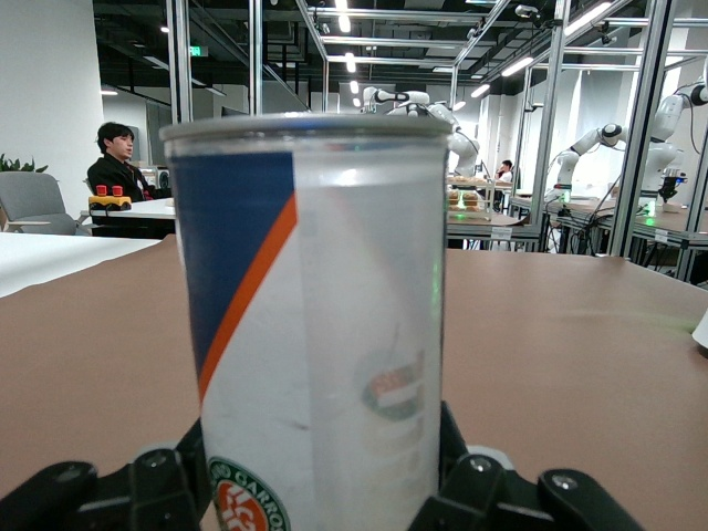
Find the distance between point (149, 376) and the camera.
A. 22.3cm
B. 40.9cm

B. 40.9cm

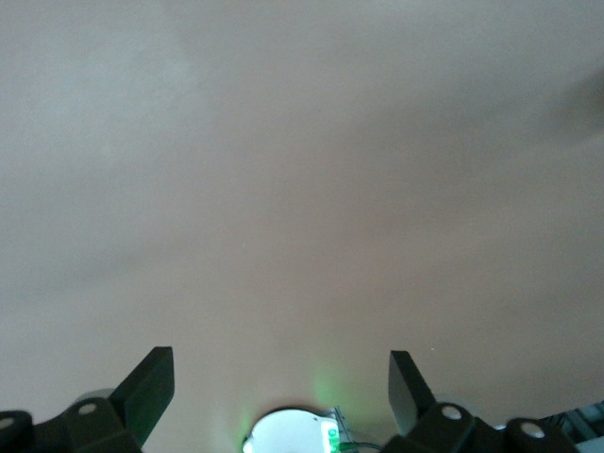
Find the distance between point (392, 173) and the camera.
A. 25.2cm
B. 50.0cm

B. 50.0cm

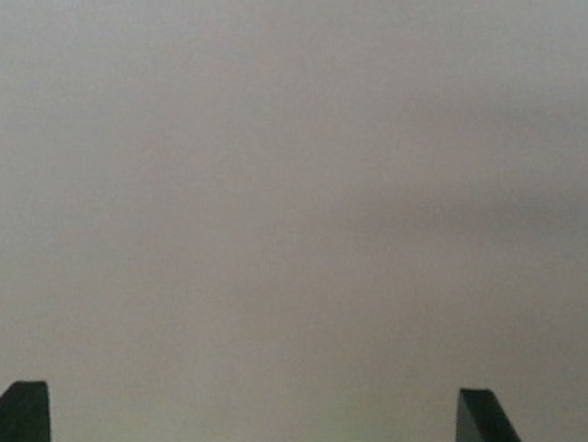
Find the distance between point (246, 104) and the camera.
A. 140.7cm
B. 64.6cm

B. 64.6cm

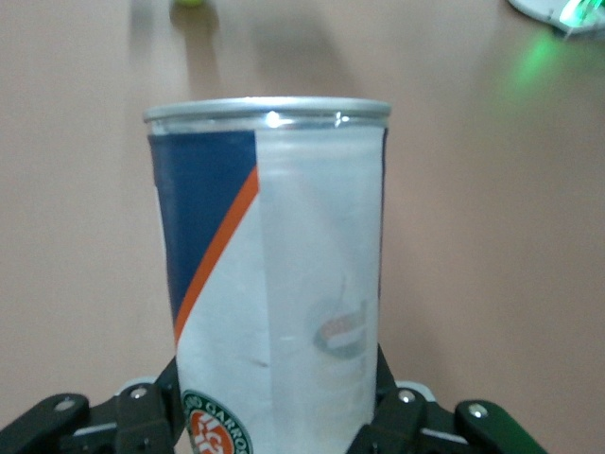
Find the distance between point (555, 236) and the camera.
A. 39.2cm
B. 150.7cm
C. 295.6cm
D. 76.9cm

A. 39.2cm

